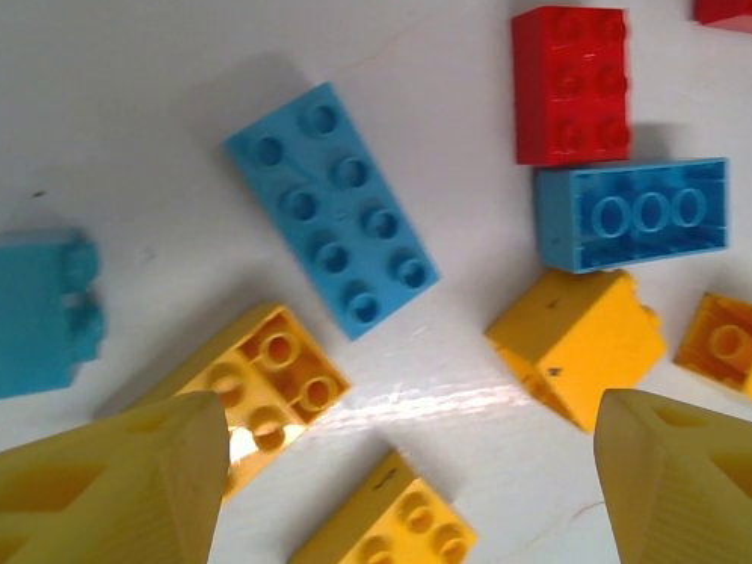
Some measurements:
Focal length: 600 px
**Question:** Could you tell me the width of the long blue brick at (332, 209)?
Options: 12 cm | 6 cm | 25 cm | 3 cm
**Answer:** 3 cm

**Question:** Could you tell me how long the long blue brick at (332, 209) is in the real world?
Options: 3 cm | 6 cm | 2 cm
**Answer:** 6 cm

